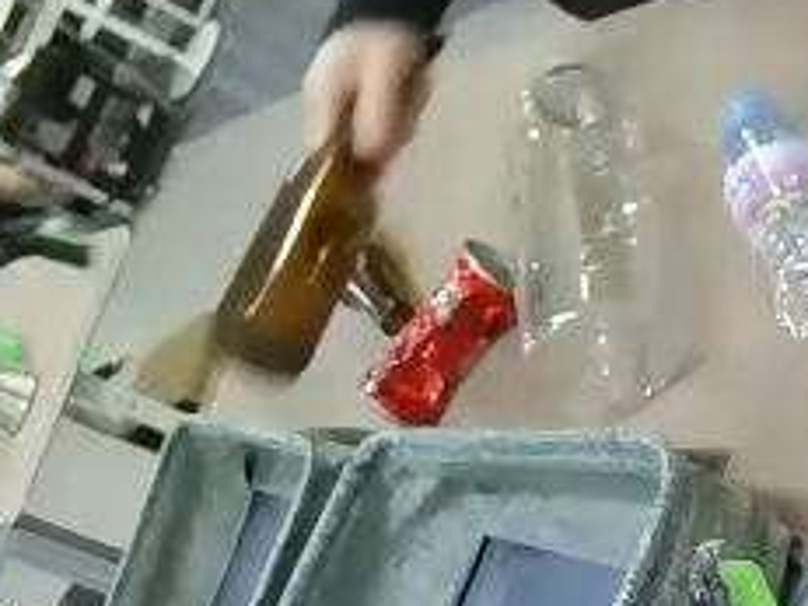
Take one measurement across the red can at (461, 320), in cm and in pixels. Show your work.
Real size ~ 12.4 cm
Endpoints: (390, 414), (505, 263)
Size in pixels = sqrt((505 - 390)**2 + (414 - 263)**2) = 190 px
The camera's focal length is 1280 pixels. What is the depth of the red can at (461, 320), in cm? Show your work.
Distance = focal length * real size / size in pixels = 1280 * 12.4 / 190 = 83.5 cm
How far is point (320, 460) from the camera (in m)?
0.784
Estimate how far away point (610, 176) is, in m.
0.760
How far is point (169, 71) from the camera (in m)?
4.903
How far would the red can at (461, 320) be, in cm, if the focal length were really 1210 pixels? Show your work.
Distance = focal length * real size / size in pixels = 1210 * 12.4 / 190 = 79.0 cm
